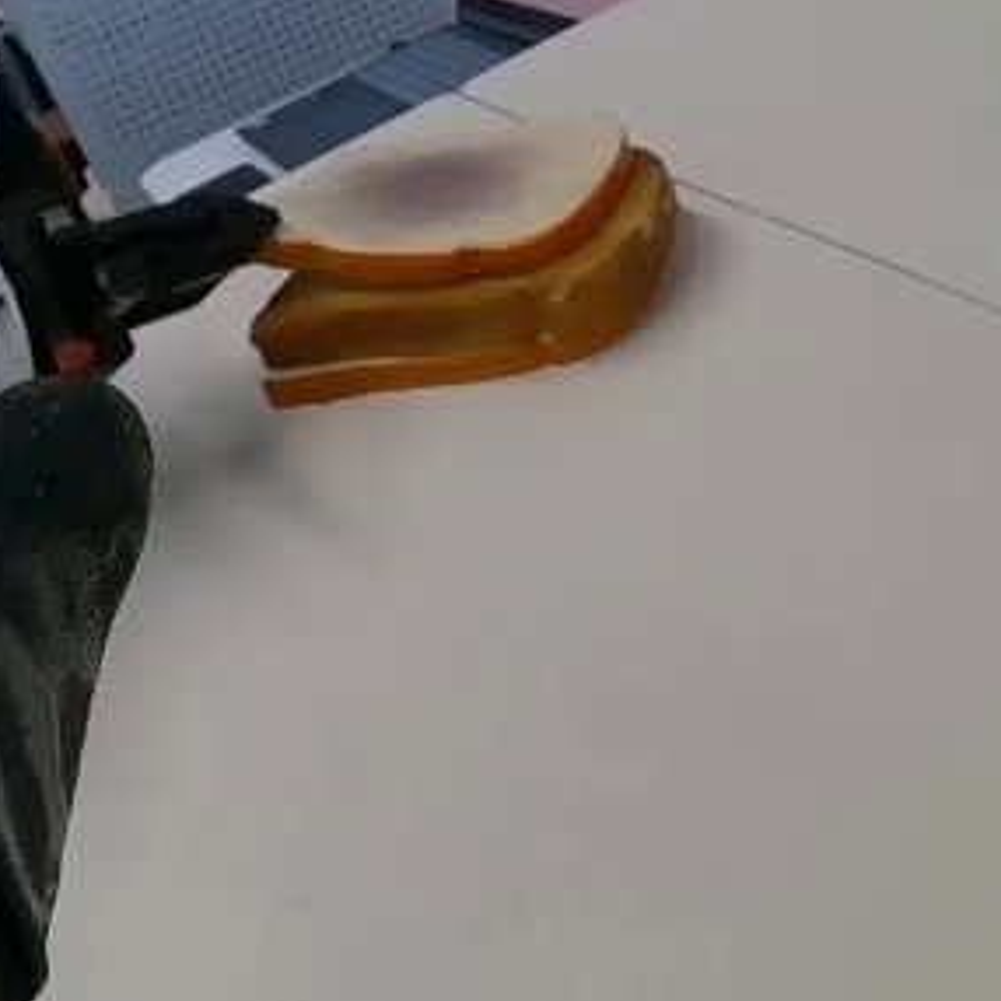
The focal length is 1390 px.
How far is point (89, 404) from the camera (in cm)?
9.7
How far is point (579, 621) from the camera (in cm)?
34.1
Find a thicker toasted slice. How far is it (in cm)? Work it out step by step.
Pixel: (334, 341)
Endpoints: (266, 380), (674, 232)
Size in the image = sqrt((674 - 266)^2 + (380 - 232)^2) = 434 px
Actual size: about 14.7 cm
Depth = focal length * actual size / size in the image = 1390 * 14.7 / 434 = 47.1 cm
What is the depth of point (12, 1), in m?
1.425
